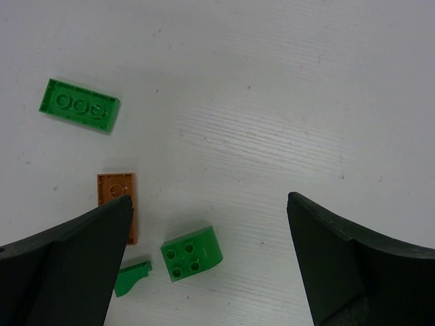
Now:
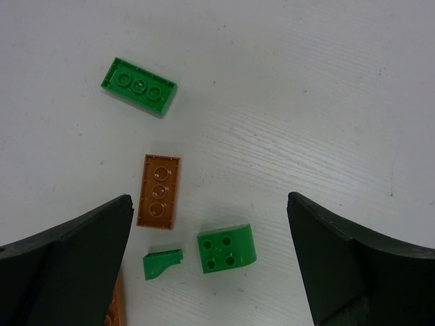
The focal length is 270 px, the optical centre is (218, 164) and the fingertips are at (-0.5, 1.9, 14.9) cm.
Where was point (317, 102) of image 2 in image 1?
[262, 97]
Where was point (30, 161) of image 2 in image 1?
out of view
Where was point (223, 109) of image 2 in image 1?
[169, 116]
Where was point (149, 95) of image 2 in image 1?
[91, 113]
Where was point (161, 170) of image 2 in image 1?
[116, 187]
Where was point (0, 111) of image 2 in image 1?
out of view
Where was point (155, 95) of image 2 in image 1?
[98, 112]
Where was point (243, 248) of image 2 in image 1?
[208, 251]
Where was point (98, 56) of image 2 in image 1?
[32, 79]
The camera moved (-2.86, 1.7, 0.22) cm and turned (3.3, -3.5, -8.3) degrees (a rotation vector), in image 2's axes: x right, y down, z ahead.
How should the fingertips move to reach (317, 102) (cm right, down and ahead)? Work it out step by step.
Match in image 1: (262, 97)
Lens distortion: small
Without the rotation = (262, 97) rotated by (-3.3, 3.5, 8.3) degrees = (287, 121)
Disparity in x = 287 - 317 = -30 px
Pixels from centre = 287 - 218 = 69 px
Depth = (focal length * move right - pixels from centre * move ahead) / disparity = (270 * (-2.86) - 69 * 0.22) / (-30) = (-772.2 - 15.18) / (-30) = -787.38 / (-30) = 26.2 cm
Right of the camera = (x - centre x) * depth / focal length = (317 - 218) * 26.2 / 270 = 9.6 cm
Down from the camera = (y - centre y) * depth / focal length = (102 - 164) * 26.2 / 270 = -6.0 cm
From the fingertips = (right, down, depth) - fingertips = (9.6, -6.0, 26.2) - (-0.5, 1.9, 14.9) = (10.1, -7.9, 11.3) cm
Between the fingers? no
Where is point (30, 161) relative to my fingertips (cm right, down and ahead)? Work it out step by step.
Match in image 1: out of view, so can't triangulate
Estimated depth ≈ 25.1 cm
Right of the camera ≈ -17.7 cm
Down from the camera ≈ -0.3 cm
From the fingertips = (right, down, depth) - fingertips = (-17.7, -0.3, 25.1) - (-0.5, 1.9, 14.9) = (-17.2, -2.2, 10.2) cm
Between the fingers? no
